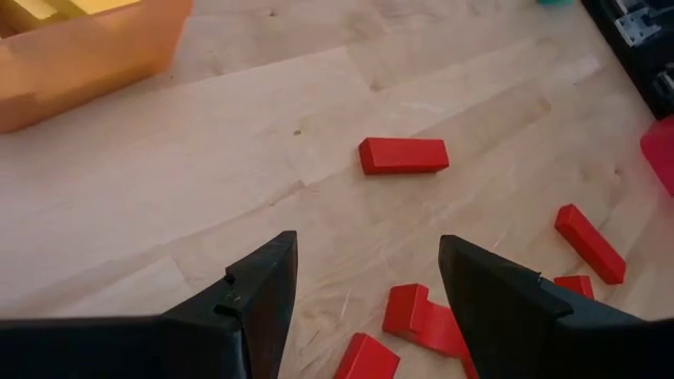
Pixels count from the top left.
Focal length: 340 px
the long red block at (371, 361) height off gripper centerline, wrist view:
Down by 10.9 centimetres.
the long red block at (371, 361) side-to-side offset from the fingertips:
Right by 0.9 centimetres.
forward gap from the jaw tips along the gripper's axis to the long red block at (371, 361):
6.0 centimetres.
